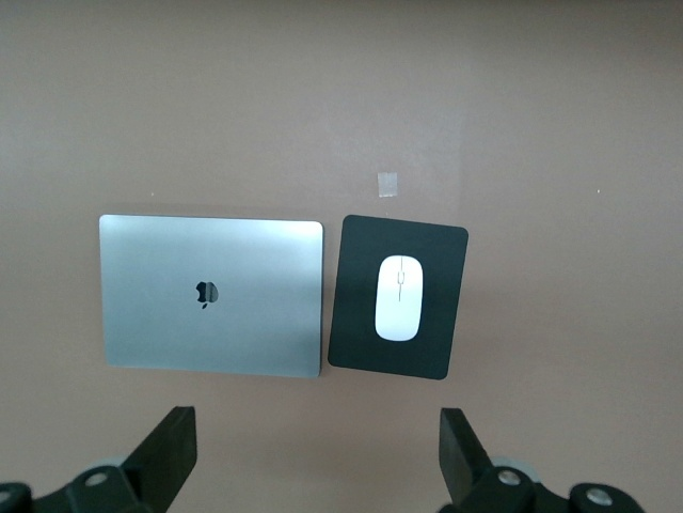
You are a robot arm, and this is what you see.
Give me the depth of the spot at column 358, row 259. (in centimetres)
around 54.4 cm
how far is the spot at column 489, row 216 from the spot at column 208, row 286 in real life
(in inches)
around 14.9 in
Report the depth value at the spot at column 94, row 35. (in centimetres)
around 53.1 cm
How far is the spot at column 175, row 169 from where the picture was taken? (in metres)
around 0.546 m
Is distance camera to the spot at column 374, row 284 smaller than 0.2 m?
nope
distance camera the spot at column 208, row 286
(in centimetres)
around 55.0 cm
